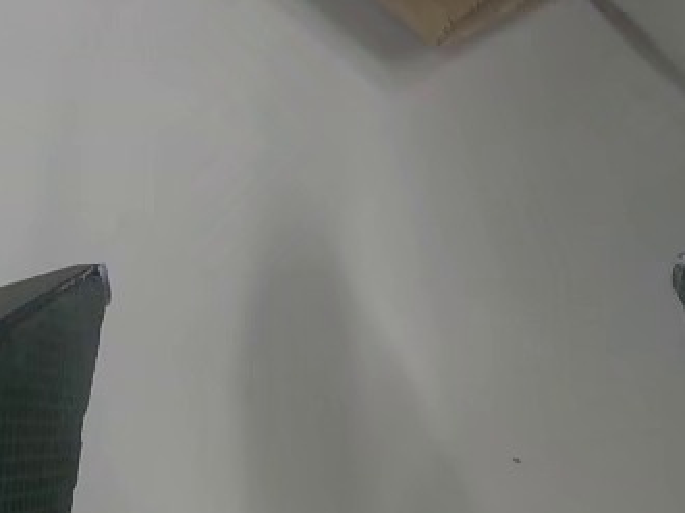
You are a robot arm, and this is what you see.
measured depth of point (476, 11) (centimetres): 19.6
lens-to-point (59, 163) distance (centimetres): 16.7
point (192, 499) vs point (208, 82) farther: point (208, 82)
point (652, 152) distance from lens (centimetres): 18.1
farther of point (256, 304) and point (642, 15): point (642, 15)
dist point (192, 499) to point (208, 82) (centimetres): 9.1
